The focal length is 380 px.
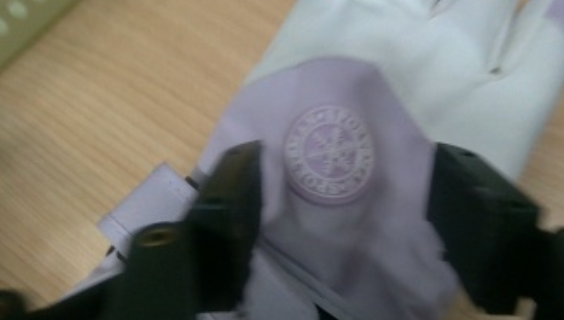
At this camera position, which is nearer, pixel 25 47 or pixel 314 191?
pixel 314 191

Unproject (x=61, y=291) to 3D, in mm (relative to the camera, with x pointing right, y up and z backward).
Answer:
(-103, -62, -185)

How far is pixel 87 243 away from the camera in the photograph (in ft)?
0.630

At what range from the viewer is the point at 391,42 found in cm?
12.1

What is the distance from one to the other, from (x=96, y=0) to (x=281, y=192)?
0.753 ft

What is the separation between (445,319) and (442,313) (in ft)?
0.205

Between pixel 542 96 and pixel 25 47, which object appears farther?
pixel 25 47

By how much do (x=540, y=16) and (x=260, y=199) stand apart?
0.393 ft

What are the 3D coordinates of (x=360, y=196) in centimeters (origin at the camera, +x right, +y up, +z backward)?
(2.3, -1.0, -10.7)

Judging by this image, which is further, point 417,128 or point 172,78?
point 172,78

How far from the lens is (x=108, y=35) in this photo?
246 millimetres

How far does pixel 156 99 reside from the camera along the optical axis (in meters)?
0.220

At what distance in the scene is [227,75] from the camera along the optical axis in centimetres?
21.8

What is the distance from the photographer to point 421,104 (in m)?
0.118

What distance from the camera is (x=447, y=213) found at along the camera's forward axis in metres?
0.082

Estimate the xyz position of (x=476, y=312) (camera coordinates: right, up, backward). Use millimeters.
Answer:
(80, -63, -149)

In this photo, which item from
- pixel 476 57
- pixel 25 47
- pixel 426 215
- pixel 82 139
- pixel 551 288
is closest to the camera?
pixel 551 288

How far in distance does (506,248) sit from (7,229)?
0.228 metres

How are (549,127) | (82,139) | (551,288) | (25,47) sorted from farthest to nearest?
(25,47)
(82,139)
(549,127)
(551,288)

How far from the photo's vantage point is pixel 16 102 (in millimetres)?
235

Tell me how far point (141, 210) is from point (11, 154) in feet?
0.511

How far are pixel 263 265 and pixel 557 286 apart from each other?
0.065 m

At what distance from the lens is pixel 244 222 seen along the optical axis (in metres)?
0.078
